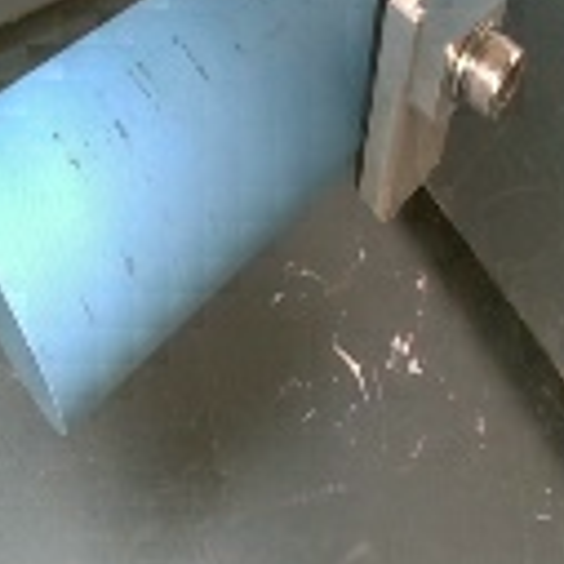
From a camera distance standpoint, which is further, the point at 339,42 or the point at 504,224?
the point at 504,224

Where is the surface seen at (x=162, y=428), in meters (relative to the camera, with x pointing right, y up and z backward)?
(-0.030, -0.028, -0.177)

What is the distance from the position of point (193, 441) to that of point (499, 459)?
7.8cm

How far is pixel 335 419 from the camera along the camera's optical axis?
18.2 cm

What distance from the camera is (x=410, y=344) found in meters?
0.19

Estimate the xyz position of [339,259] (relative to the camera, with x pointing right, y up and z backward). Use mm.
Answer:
(17, 5, -202)

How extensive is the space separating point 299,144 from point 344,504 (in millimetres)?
75

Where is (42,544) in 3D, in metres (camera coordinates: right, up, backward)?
(-0.056, -0.046, -0.164)

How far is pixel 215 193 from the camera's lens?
4.68 inches

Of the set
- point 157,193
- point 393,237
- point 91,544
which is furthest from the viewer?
point 393,237

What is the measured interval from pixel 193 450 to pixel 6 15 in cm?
12.7

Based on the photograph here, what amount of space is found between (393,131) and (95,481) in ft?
0.32

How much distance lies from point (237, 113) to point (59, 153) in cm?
3.1

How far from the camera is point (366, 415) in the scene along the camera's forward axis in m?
0.18

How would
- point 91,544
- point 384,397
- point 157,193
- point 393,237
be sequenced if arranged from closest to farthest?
1. point 157,193
2. point 91,544
3. point 384,397
4. point 393,237

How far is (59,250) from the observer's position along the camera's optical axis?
4.13 inches

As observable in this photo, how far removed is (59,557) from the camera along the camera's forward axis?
16.3cm

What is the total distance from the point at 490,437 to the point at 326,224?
0.06 m

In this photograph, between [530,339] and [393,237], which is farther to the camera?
[393,237]

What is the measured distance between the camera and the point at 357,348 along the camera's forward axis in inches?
7.51

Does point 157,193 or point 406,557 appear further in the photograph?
point 406,557

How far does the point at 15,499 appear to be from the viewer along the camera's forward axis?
167 millimetres

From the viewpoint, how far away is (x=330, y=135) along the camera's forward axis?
0.439ft
